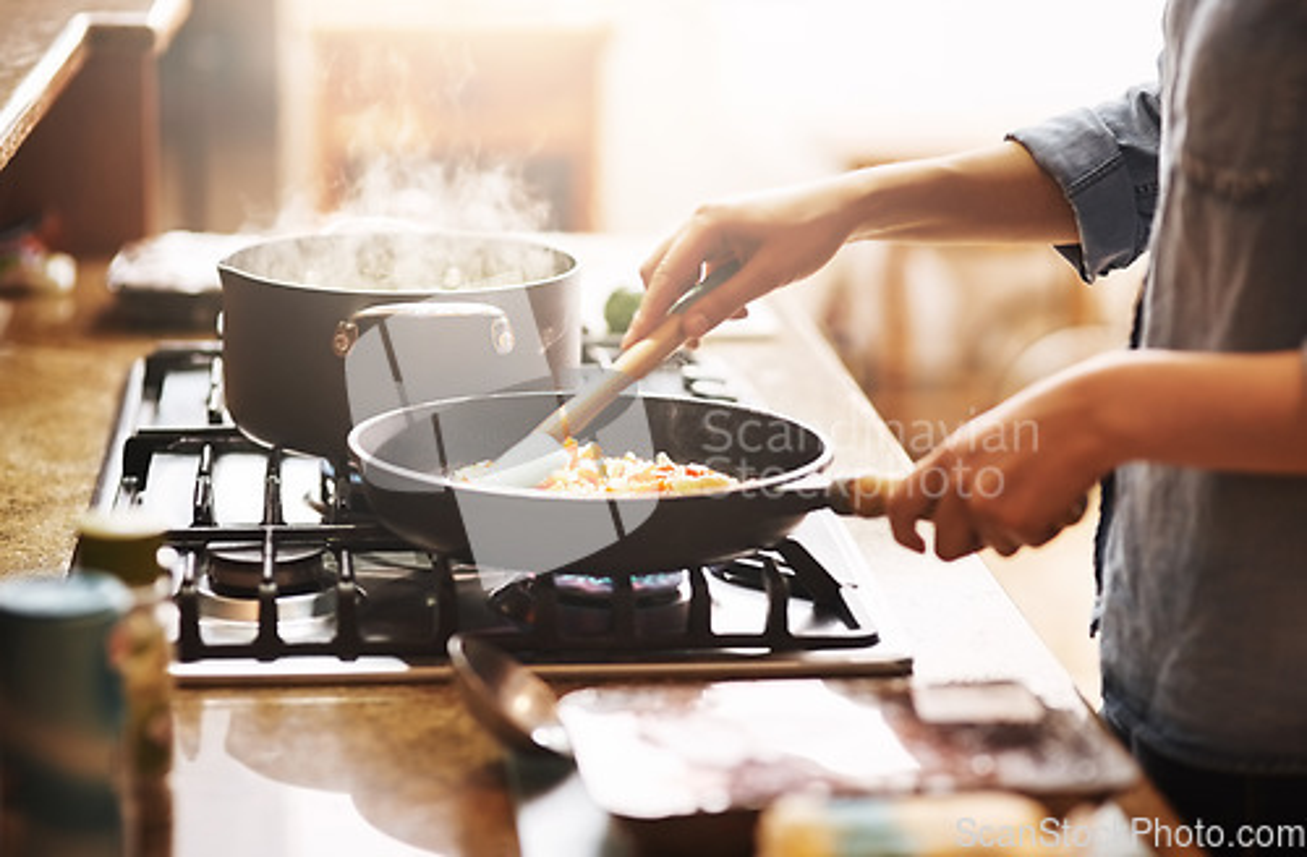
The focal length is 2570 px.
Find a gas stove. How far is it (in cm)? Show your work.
Position in the image: (406, 599)
Endpoints: (100, 505), (900, 646)
Apparent size = √((900 − 100)² + (646 − 505)²) = 812 px
True size ≈ 50.8 cm
Depth = focal length × true size / apparent size = 2570 × 50.8 / 812 = 160.8 cm
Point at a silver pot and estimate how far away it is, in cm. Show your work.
Position in the image: (388, 327)
Endpoints: (223, 354), (579, 299)
Apparent size = √((579 − 223)² + (354 − 299)²) = 360 px
True size ≈ 23.7 cm
Depth = focal length × true size / apparent size = 2570 × 23.7 / 360 = 169.2 cm
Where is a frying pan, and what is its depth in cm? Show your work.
Position in the image: (599, 523)
Endpoints: (364, 482), (887, 487)
Apparent size = √((887 − 364)² + (487 − 482)²) = 523 px
True size ≈ 30.9 cm
Depth = focal length × true size / apparent size = 2570 × 30.9 / 523 = 151.8 cm
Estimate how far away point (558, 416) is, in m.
1.665
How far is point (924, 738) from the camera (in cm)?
136.7
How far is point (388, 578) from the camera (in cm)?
164.4
